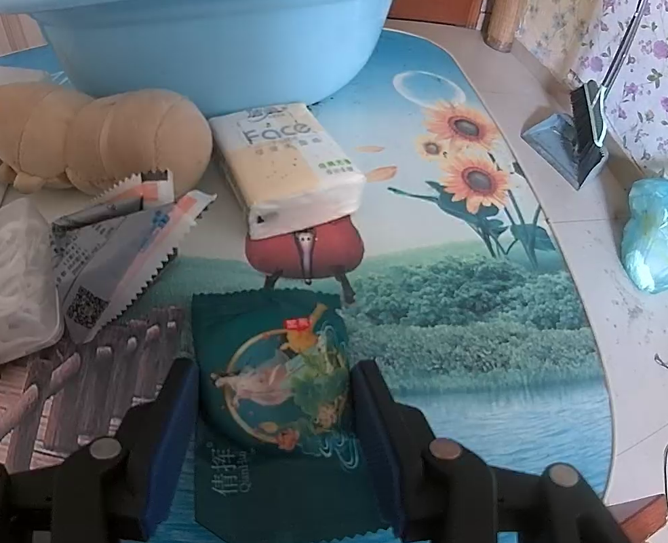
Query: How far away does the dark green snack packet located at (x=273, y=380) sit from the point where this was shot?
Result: 104 mm
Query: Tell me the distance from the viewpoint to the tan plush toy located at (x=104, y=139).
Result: 125 mm
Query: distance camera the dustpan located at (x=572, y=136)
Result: 1131 mm
